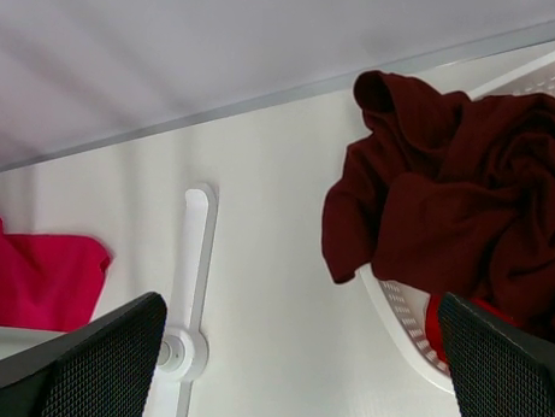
**How far off is the point at (359,309) from whoever took this picture? Give it in millimetres. Leave out the unit.**
460

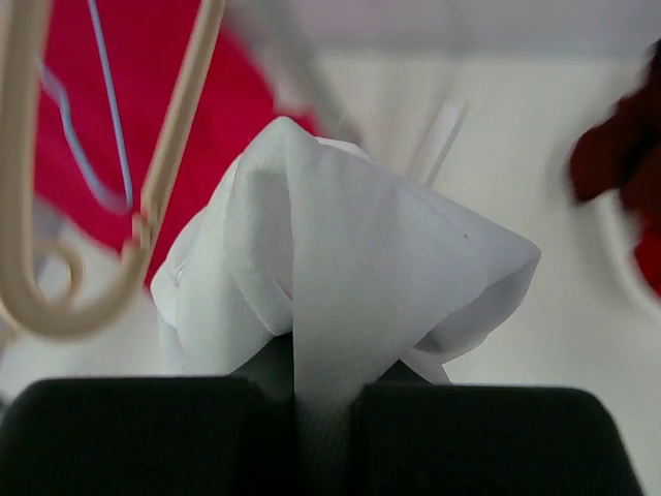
**How far off is the point at (386,123) from whoever took this picture? Give it in millimetres. Leave out the unit.**
567

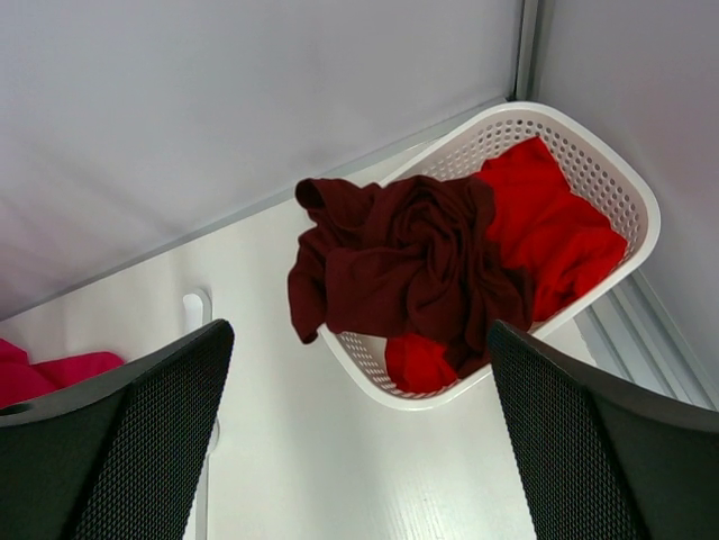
**How far off is the point at (398,470) from whoever took this picture? Give it in millimetres. Leave out the unit.**
478

